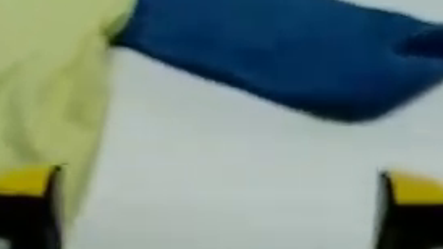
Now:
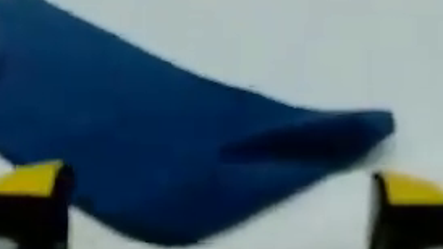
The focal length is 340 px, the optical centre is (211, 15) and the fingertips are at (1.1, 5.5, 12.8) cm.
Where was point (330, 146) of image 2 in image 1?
out of view
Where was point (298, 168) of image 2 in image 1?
[442, 61]
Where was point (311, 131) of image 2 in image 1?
out of view
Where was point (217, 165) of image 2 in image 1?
[388, 56]
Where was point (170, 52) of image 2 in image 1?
out of view
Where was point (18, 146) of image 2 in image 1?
[194, 59]
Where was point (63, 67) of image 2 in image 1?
out of view
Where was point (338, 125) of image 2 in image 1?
out of view
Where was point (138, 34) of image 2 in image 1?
out of view
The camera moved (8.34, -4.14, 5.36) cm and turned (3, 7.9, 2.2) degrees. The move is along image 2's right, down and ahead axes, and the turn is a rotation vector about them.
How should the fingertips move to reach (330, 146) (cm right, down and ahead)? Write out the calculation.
In image 1: out of view, so can't triangulate
Depth by eye ≈ 15.9 cm
Right of the camera ≈ 6.2 cm
Down from the camera ≈ 6.8 cm
From the fingertips = (right, down, depth) − fingertips = (6.2, 6.8, 15.9) − (1.1, 5.5, 12.8) = (5.1, 1.3, 3.1) cm
Between the fingers? no
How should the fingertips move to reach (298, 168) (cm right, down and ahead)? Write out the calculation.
In image 1: (442, 61)
Lens distortion: too large to triangulate
Depth by eye ≈ 15.9 cm
Right of the camera ≈ 4.5 cm
Down from the camera ≈ 7.9 cm
From the fingertips = (right, down, depth) − fingertips = (4.5, 7.9, 15.9) − (1.1, 5.5, 12.8) = (3.4, 2.4, 3.1) cm
Between the fingers? no
